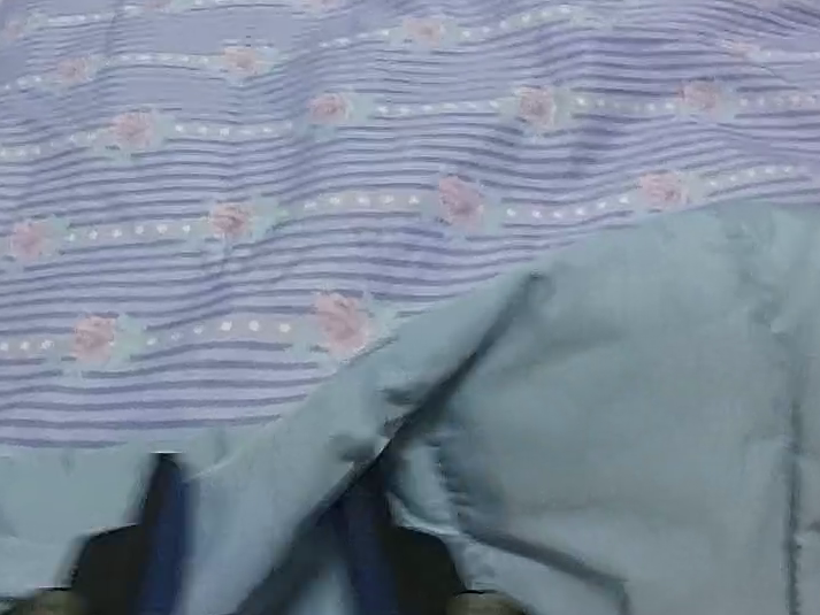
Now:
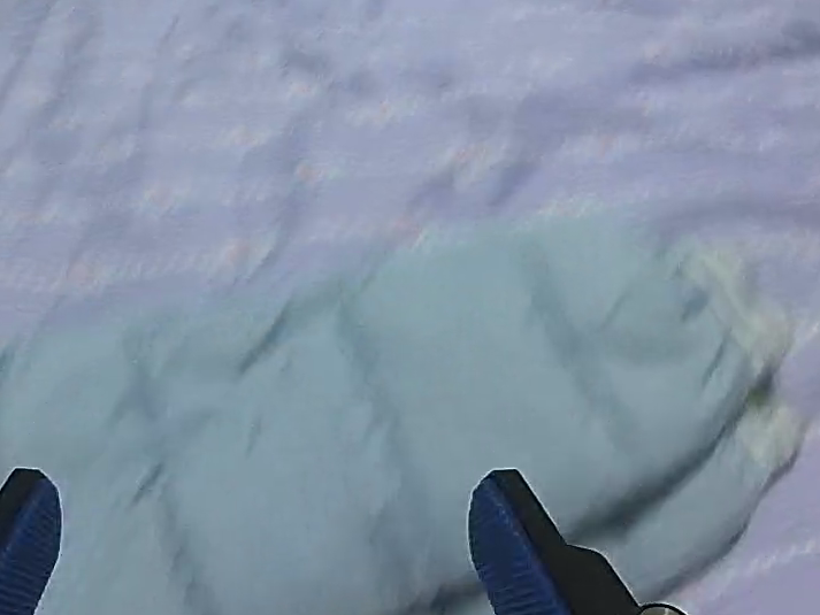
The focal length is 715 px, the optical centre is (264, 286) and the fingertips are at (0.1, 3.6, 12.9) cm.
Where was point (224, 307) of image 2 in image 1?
[217, 304]
